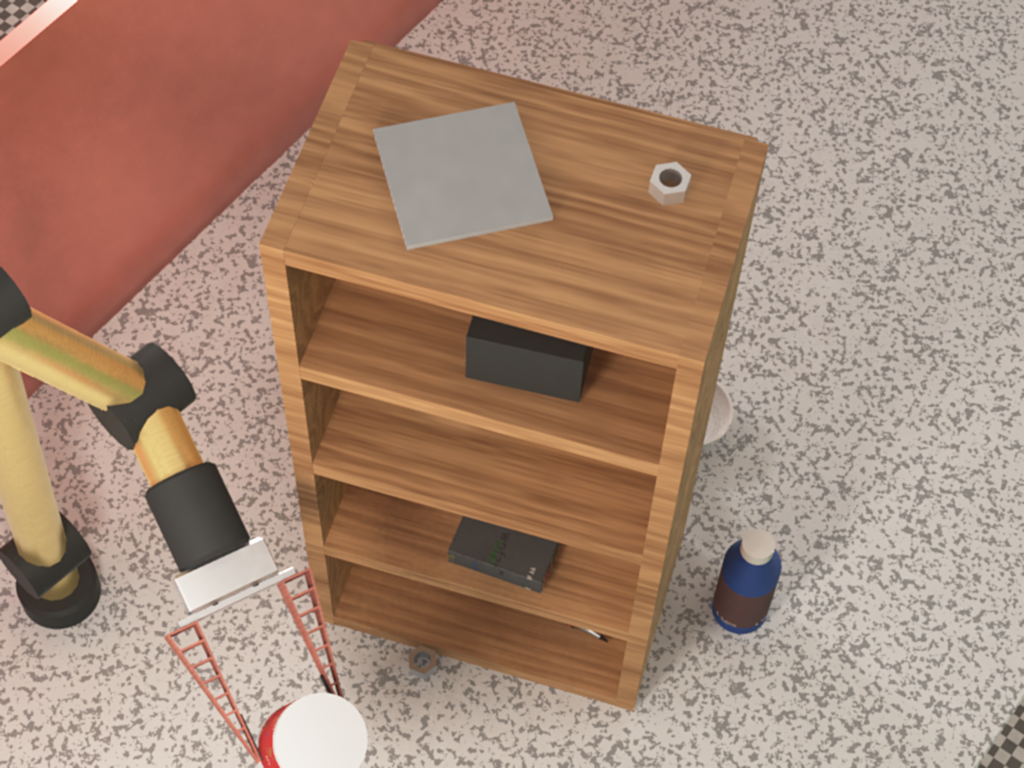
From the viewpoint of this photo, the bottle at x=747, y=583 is 1.80m away.
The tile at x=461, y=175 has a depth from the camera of 1.37m.
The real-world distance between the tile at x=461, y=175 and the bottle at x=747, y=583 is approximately 0.59m.
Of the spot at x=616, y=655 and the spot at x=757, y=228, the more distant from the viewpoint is the spot at x=757, y=228.
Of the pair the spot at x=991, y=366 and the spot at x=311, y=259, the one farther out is the spot at x=991, y=366.
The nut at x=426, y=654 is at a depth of 1.86m.
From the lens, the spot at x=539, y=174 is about 1.38m away.
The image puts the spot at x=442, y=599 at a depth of 1.88m.
